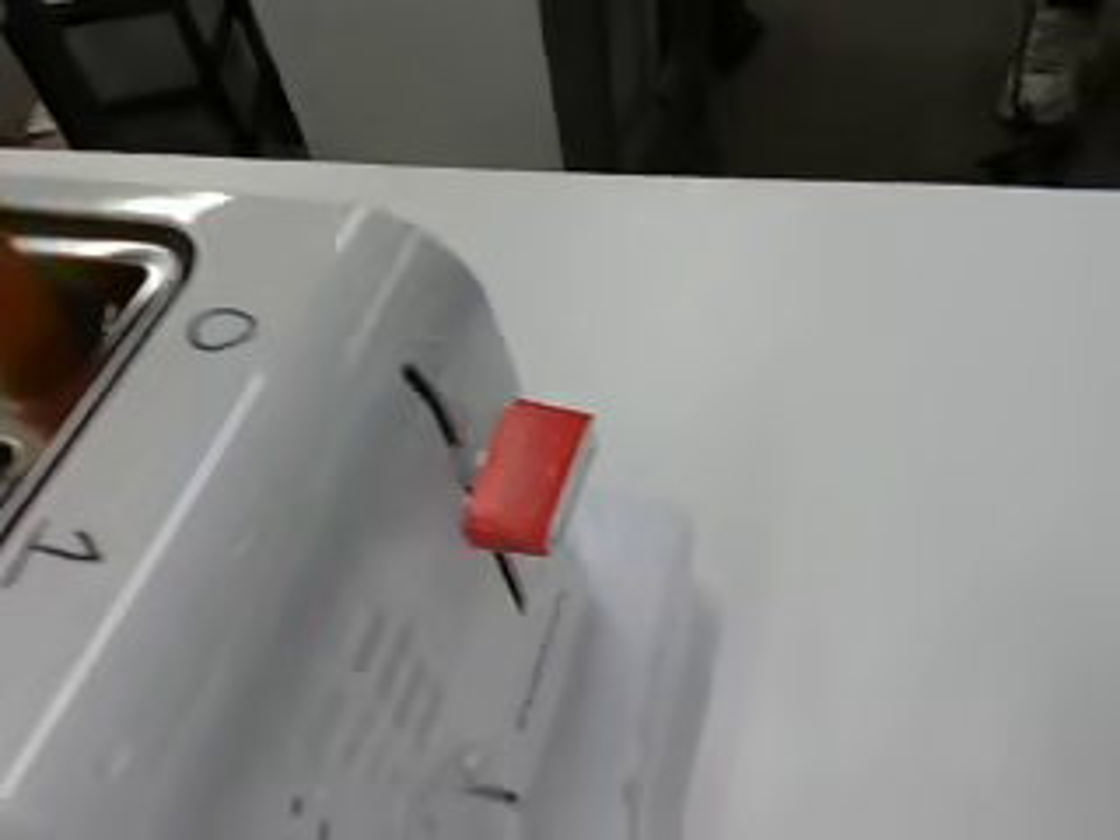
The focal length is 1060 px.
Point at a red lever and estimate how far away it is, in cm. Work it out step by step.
Position in the image: (530, 481)
Edge pixels: (500, 551), (558, 408)
Size in the image = √((558 - 500)² + (551 - 408)²) = 154 px
True size ≈ 3.6 cm
Distance from the camera = focal length · true size / size in the image = 1060 · 3.6 / 154 = 24.8 cm
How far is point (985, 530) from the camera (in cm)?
40.5
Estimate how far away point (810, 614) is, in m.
0.395
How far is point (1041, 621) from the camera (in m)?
0.380
